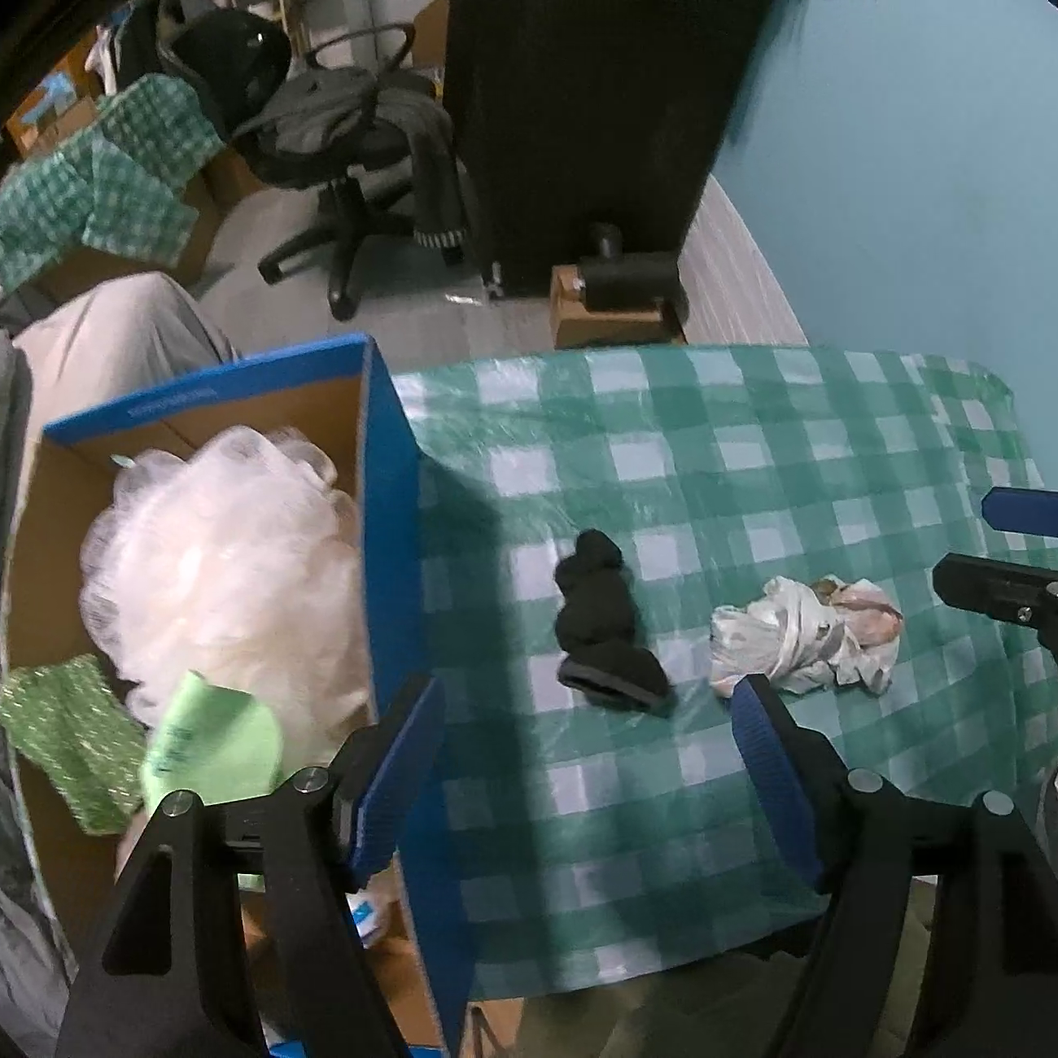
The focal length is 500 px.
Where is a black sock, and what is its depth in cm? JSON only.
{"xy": [601, 627], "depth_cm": 22.5}
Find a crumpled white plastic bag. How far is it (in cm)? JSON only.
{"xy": [809, 636], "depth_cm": 23.2}
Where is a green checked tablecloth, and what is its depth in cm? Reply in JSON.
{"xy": [752, 456], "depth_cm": 29.9}
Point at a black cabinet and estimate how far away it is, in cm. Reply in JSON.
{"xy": [589, 123], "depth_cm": 64.6}
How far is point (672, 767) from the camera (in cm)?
24.7
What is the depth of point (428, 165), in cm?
78.2
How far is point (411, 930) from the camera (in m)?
0.119
